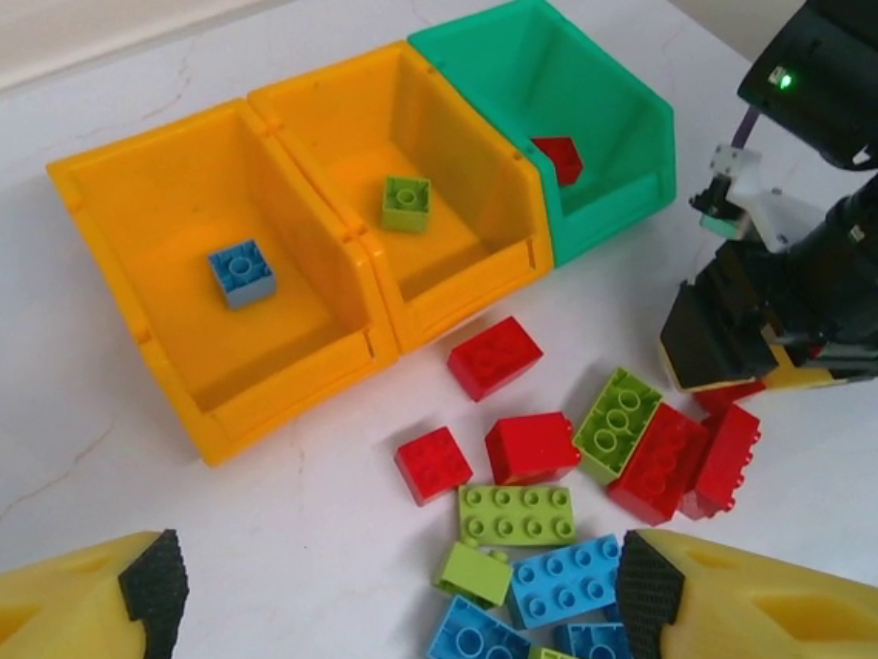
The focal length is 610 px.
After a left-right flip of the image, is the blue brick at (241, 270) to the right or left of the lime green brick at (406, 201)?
Right.
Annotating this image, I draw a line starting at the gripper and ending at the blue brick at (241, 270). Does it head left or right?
Left.
